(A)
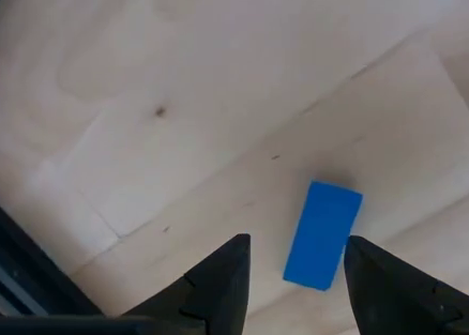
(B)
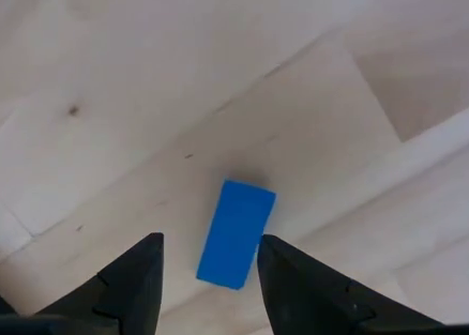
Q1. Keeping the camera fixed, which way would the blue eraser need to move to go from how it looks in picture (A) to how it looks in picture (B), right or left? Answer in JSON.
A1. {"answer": "left"}

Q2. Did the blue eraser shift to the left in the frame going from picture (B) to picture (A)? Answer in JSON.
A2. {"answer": "no"}

